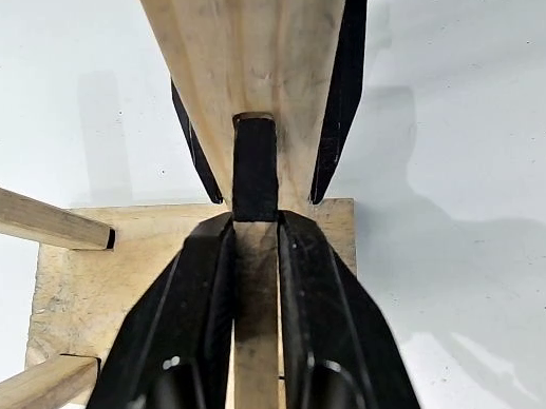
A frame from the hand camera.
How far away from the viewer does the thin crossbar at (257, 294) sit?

8.8 cm

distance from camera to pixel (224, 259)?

7.8 cm

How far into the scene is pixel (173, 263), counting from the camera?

8.1 cm

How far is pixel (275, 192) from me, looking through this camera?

9.4 cm

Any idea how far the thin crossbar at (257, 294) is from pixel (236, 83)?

6.0 cm

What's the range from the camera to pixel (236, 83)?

9.1 cm

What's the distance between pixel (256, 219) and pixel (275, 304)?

2.3 cm

